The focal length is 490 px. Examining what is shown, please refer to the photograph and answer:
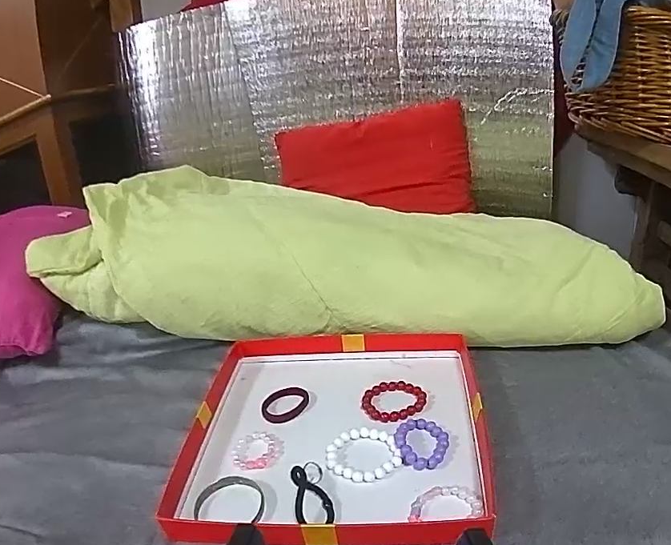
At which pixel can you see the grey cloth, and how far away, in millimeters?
[628, 524], 303 millimeters

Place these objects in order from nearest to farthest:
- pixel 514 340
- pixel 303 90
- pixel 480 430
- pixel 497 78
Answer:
pixel 480 430 → pixel 514 340 → pixel 497 78 → pixel 303 90

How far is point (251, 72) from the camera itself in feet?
3.54

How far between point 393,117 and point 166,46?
56.4cm

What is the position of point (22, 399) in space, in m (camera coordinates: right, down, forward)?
(-0.465, 0.155, 0.604)

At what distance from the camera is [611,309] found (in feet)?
1.67

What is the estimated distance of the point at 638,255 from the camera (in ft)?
3.47

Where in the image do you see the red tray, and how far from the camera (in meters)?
[323,536], 0.320 meters

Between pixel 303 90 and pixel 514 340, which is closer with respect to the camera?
pixel 514 340

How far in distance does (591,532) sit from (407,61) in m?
0.99

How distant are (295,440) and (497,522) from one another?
20.3cm

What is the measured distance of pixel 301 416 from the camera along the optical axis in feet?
1.55

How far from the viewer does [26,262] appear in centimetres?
66.6

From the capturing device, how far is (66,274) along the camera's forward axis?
2.146 feet

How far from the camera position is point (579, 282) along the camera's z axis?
0.52 m

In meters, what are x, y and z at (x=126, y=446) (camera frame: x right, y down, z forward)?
(-0.228, 0.175, 0.471)

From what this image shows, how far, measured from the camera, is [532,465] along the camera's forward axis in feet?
1.26

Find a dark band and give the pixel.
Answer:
(287, 402)

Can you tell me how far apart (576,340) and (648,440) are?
6.48 inches

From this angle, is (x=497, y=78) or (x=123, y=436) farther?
(x=497, y=78)
